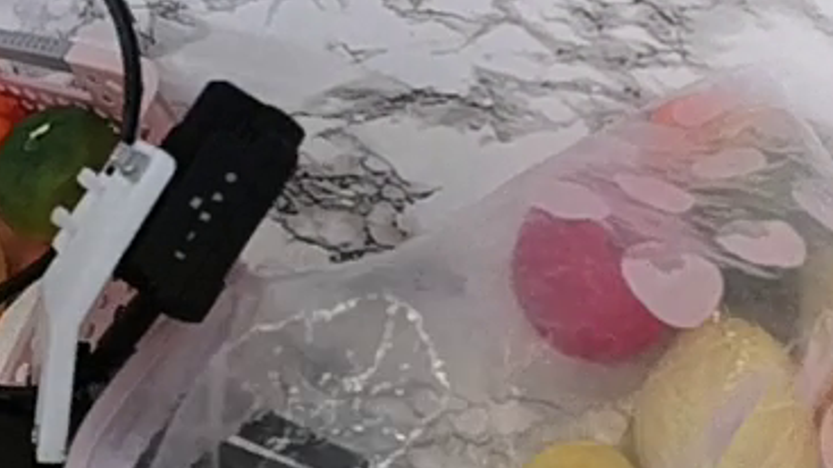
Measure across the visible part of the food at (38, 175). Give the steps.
True span ≈ 7.0 cm
Edge pixels: (7, 223), (83, 110)
Apparent span = √((83 - 7)² + (223 - 110)²) = 136 px
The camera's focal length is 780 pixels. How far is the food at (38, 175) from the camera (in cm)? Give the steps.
Distance = focal length · true span / apparent span = 780 · 7.0 / 136 = 40.1 cm
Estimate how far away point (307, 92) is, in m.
0.417
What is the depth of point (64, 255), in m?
0.170
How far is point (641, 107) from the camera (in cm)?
35.1
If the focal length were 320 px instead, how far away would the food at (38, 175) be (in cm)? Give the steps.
Distance = focal length · true span / apparent span = 320 · 7.0 / 136 = 16.5 cm
